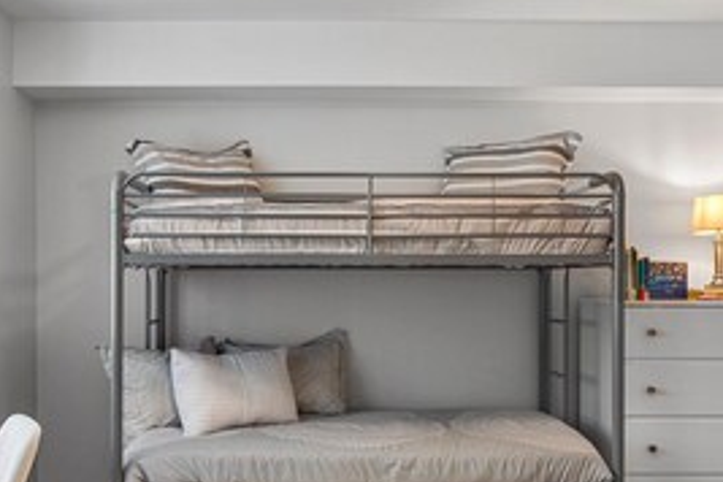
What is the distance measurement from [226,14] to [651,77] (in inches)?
76.7

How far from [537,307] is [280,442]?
1.65 m

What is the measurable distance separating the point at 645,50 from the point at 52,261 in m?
2.98

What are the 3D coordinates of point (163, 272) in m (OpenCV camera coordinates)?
(-0.98, 0.16, 4.29)

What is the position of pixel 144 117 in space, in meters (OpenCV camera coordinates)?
(-1.08, -0.60, 4.36)

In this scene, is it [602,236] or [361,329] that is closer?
[602,236]

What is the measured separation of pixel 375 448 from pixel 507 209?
3.54ft

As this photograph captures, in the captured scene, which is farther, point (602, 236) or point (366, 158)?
point (366, 158)

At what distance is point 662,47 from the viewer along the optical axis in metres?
4.17

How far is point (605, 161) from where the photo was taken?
4.51 m

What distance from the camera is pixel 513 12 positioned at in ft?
13.1

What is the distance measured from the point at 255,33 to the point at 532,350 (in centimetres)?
203

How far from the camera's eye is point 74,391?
4251 millimetres

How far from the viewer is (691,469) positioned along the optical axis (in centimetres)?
373

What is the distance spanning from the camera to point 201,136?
4370 millimetres

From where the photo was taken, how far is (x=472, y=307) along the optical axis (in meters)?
4.43

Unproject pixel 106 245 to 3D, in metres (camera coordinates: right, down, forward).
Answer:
(-1.26, 0.02, 4.30)

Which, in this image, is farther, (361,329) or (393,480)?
(361,329)

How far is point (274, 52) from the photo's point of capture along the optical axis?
403 centimetres

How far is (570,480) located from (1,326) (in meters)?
2.46

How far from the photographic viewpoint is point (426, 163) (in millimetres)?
4470
